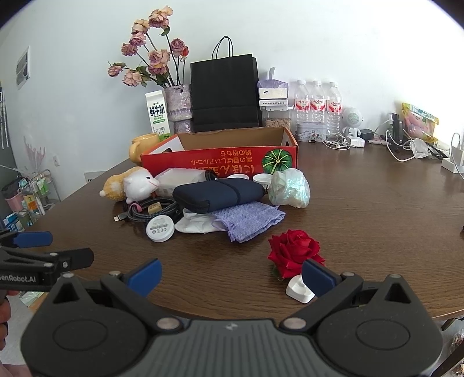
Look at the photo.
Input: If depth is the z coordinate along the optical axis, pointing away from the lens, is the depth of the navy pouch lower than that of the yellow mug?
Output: yes
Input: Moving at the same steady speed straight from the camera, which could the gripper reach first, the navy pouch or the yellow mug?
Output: the navy pouch
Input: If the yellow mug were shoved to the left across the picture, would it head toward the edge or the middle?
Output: the edge
